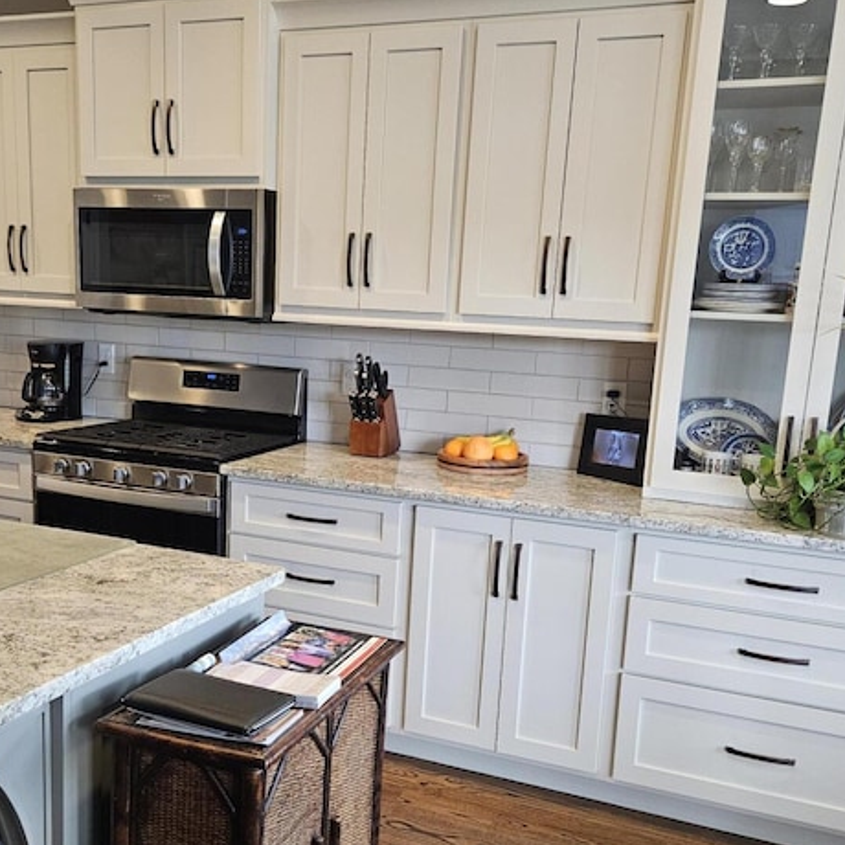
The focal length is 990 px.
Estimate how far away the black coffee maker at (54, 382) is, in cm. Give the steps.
Opposite edges: (49, 340), (49, 423)
True size ≈ 33.4 cm
Apparent size = 423 - 340 = 83 px
Distance = focal length · true size / apparent size = 990 · 33.4 / 83 = 398.4 cm
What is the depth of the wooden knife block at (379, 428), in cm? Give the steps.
Opposite edges: (391, 392), (390, 457)
True size ≈ 22.7 cm
Apparent size = √((391 - 390)² + (457 - 392)²) = 65 px
Distance = focal length · true size / apparent size = 990 · 22.7 / 65 = 345.7 cm
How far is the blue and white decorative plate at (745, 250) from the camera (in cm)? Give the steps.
Opposite edges: (708, 250), (774, 250)
True size ≈ 18.9 cm
Apparent size = 774 - 708 = 66 px
Distance = focal length · true size / apparent size = 990 · 18.9 / 66 = 283.5 cm
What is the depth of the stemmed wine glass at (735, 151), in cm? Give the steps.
Opposite edges: (740, 119), (727, 191)
True size ≈ 20.4 cm
Apparent size = √((740 - 727)² + (191 - 119)²) = 73 px
Distance = focal length · true size / apparent size = 990 · 20.4 / 73 = 276.7 cm
